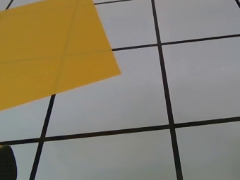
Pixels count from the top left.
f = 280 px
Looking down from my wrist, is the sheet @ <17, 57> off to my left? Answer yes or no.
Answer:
yes
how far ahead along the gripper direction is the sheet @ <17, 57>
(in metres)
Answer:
Around 0.197 metres to go.
